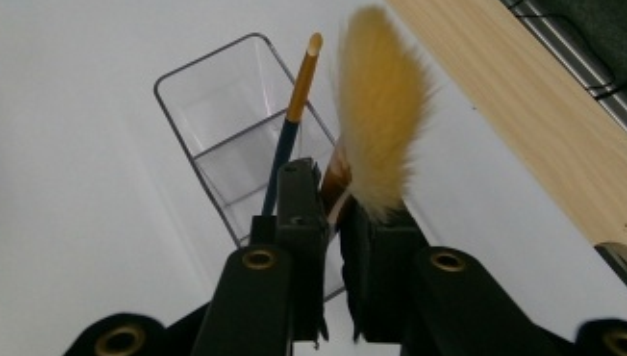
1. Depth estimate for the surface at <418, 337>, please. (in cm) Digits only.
7.2
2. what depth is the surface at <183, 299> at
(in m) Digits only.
0.263
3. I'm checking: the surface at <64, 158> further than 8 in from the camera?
Yes.
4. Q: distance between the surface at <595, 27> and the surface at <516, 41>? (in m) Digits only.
1.213
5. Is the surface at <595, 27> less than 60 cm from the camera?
No.
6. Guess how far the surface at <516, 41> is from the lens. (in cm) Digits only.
36.2
